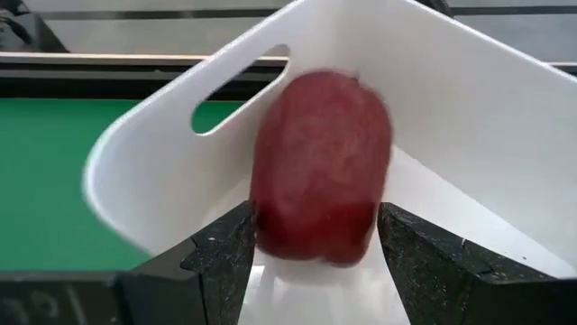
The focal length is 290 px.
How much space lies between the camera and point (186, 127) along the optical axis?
12.0cm

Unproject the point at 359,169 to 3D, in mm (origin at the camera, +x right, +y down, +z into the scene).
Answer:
(24, 2, 108)

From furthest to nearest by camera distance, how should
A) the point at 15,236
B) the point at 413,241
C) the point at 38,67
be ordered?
the point at 38,67, the point at 15,236, the point at 413,241

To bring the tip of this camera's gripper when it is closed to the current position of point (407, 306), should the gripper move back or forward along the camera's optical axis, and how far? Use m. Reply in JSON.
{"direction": "back", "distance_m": 0.025}

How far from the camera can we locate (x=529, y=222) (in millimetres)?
142

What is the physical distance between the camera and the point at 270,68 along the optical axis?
0.208 m

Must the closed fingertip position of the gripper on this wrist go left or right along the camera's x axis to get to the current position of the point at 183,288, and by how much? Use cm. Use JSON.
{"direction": "left", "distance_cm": 3.0}

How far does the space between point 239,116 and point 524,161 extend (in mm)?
132

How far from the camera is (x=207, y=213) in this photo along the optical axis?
0.161 meters

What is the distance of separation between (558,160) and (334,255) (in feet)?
0.337

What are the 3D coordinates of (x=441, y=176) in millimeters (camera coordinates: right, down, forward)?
(82, 7, 163)

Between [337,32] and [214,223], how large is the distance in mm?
113

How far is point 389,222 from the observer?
0.094m

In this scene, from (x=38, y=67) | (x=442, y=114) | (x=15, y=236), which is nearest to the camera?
(x=442, y=114)

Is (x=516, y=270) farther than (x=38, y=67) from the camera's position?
No

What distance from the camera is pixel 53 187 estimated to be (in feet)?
0.594

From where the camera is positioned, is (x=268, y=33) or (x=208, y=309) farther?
(x=268, y=33)

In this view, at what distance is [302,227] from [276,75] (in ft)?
0.449

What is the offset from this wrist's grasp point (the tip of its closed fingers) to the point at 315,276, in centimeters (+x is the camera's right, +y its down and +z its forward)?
(0.0, 3.9, 3.9)

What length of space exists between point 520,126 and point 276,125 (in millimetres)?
103

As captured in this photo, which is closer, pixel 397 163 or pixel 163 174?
pixel 163 174

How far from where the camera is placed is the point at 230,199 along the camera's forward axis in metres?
0.167

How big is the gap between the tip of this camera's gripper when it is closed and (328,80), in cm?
5.5

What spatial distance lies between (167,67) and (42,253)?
13.8 cm

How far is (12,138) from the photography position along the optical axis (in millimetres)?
202

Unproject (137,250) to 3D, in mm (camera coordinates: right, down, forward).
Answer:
(-87, 47, 159)

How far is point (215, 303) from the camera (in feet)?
0.213
